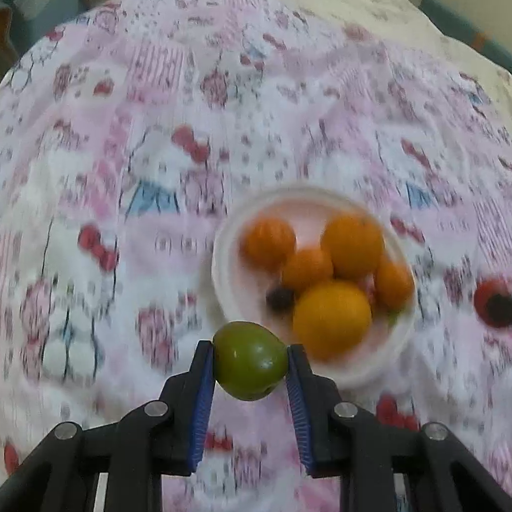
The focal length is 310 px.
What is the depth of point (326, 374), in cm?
22.1
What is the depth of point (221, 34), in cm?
38.6
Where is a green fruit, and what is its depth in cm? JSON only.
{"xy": [251, 360], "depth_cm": 10.7}
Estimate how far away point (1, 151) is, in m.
0.238
